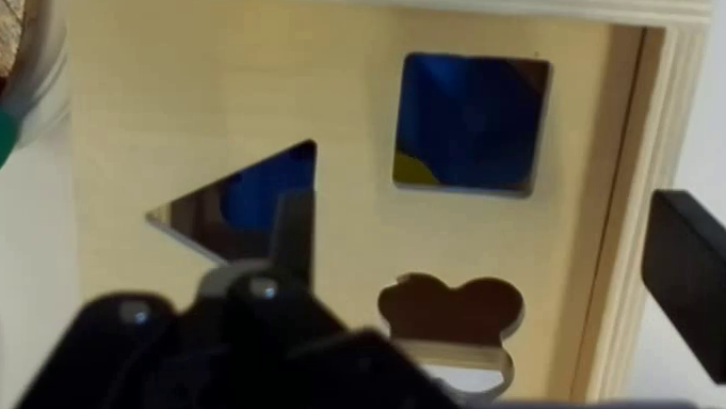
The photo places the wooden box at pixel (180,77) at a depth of 0.17 meters.
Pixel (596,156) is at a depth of 0.18 meters.
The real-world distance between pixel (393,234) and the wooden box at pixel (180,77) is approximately 0.06 meters.
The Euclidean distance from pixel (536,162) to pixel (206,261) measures 0.08 meters.
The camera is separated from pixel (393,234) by 0.19 meters.
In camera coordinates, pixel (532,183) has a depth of 0.18 meters.
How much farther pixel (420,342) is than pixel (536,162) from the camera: 0.03 meters.
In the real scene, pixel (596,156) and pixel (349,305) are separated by 0.07 meters, point to point.
